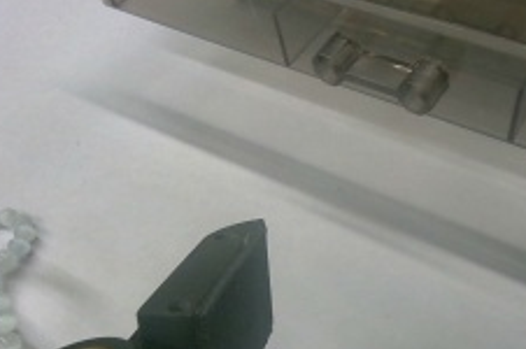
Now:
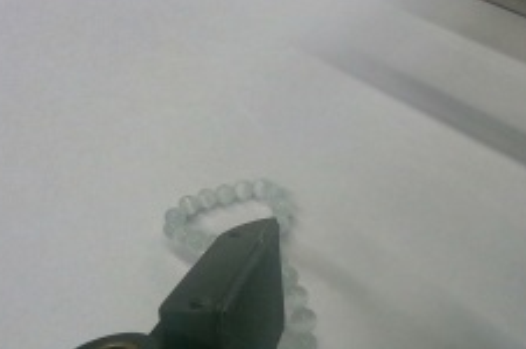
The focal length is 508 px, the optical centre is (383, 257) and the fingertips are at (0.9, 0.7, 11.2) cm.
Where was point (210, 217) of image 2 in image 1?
out of view
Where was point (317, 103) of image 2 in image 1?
[72, 136]
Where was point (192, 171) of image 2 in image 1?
out of view
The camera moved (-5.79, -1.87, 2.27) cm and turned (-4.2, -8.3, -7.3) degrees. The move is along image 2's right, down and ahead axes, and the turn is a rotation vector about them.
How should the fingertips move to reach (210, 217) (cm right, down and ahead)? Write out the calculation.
Same point in image 1: out of view, so can't triangulate
Depth by eye: about 15.7 cm
Right of the camera = (x - centre x) * depth / focal length = (210 - 383) * 15.7 / 508 = -5.3 cm
Down from the camera = (y - centre y) * depth / focal length = (217 - 257) * 15.7 / 508 = -1.2 cm
From the fingertips = (right, down, depth) - fingertips = (-5.3, -1.2, 15.7) - (0.9, 0.7, 11.2) = (-6.2, -1.9, 4.5) cm
If I closed now, would that point be between the fingertips? no
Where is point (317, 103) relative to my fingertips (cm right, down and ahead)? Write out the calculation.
Same point in image 1: (72, 136)
Lens distortion: small
Without the rotation = (72, 136) rotated by (4.2, 8.3, 7.3) degrees = (179, 74)
Parallax in x = 179 - 317 = -138 px
Pixels from centre = 179 - 383 = -204 px
Depth = (focal length * move right - pixels from centre * move ahead) / parallax = (508 * (-5.79) - (-204) * 2.27) / (-138) = (-2941.32 - (-463.08)) / (-138) = -2478.24 / (-138) = 18.0 cm
Right of the camera = (x - centre x) * depth / focal length = (317 - 383) * 18.0 / 508 = -2.3 cm
Down from the camera = (y - centre y) * depth / focal length = (103 - 257) * 18.0 / 508 = -5.5 cm
From the fingertips = (right, down, depth) - fingertips = (-2.3, -5.5, 18.0) - (0.9, 0.7, 11.2) = (-3.2, -6.2, 6.8) cm
If I closed now, would that point be between the fingertips? no
